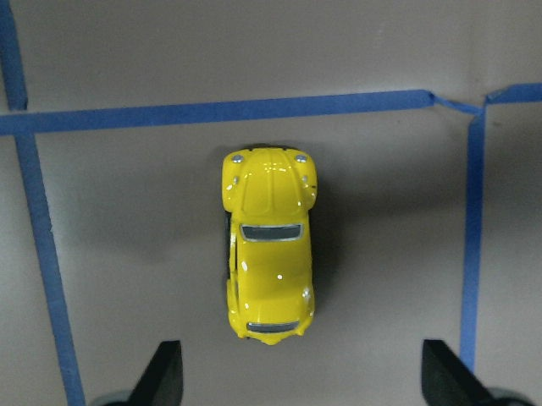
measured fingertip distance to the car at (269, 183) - 7.6 centimeters
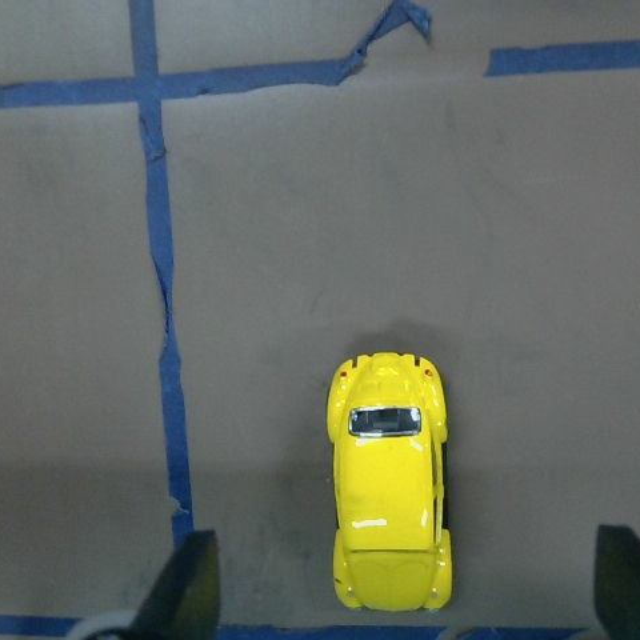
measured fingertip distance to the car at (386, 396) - 7.6 centimeters
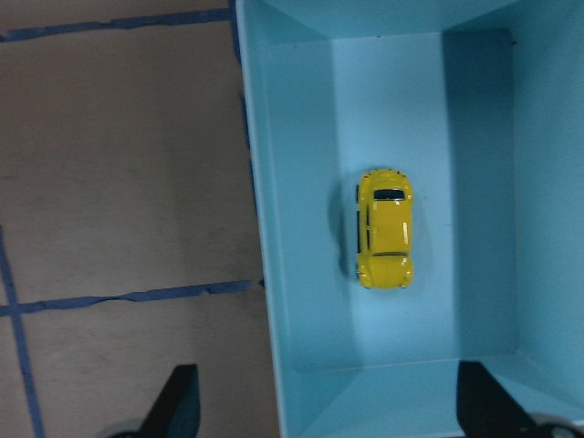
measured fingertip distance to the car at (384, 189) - 21.7 centimeters
